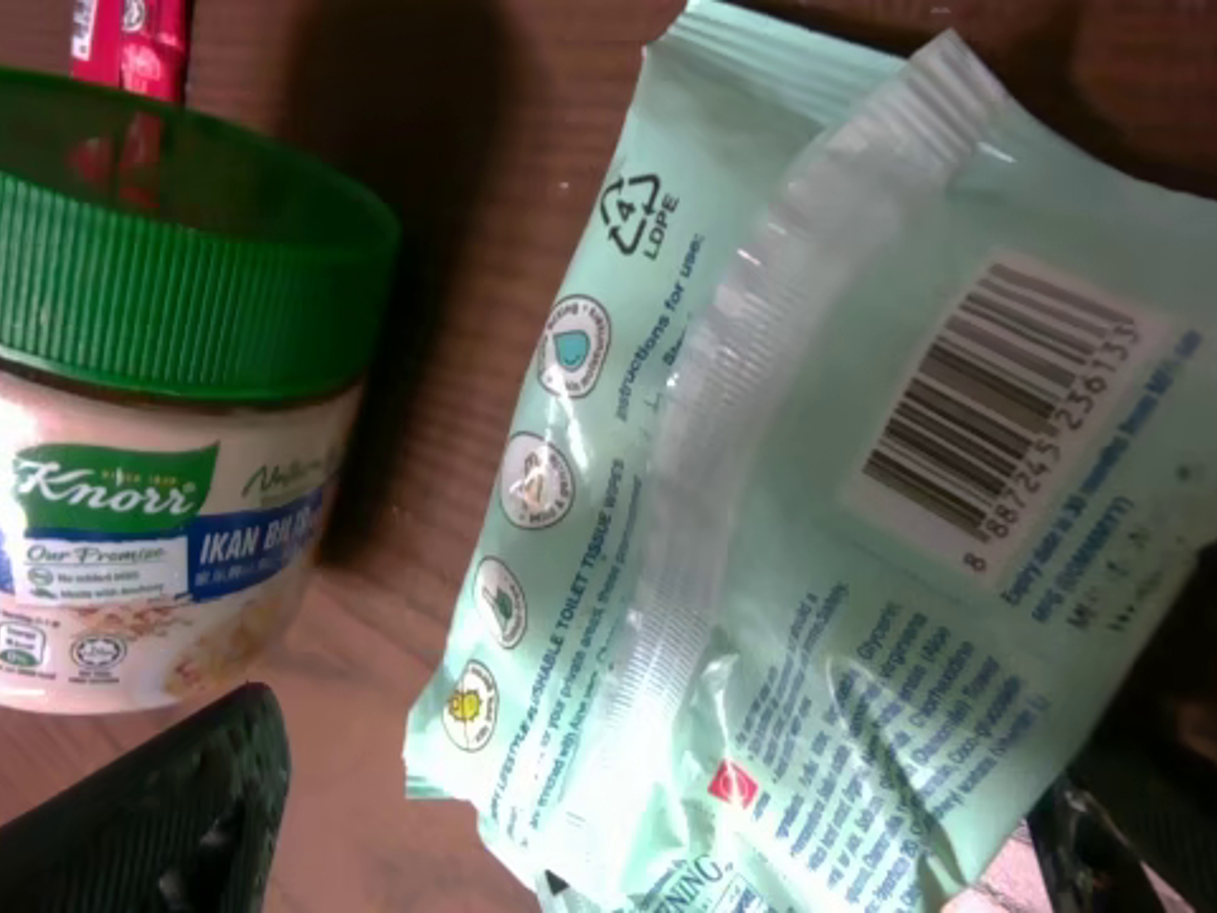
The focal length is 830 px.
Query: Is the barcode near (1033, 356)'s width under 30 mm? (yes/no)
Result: yes
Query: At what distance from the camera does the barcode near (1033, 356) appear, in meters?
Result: 0.072 m
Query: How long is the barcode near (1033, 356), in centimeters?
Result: 2.7 cm
